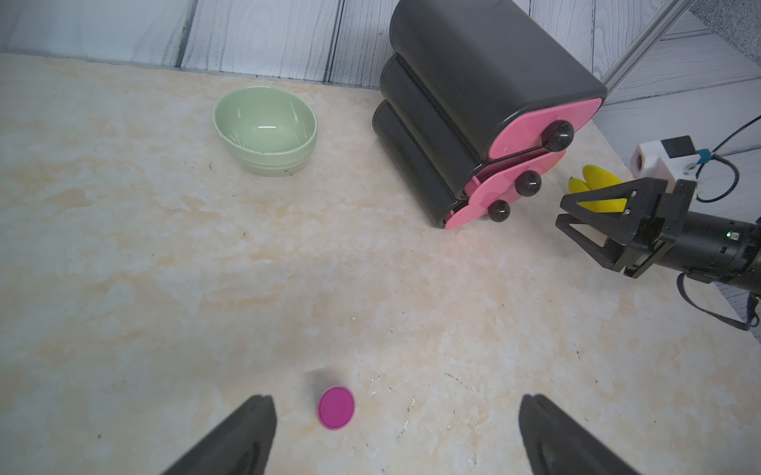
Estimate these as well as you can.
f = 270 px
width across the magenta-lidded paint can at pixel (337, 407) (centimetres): 3.1
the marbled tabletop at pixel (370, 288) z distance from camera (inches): 12.3
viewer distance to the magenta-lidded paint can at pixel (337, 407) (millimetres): 226
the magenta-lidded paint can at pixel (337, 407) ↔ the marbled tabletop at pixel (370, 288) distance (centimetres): 12.1
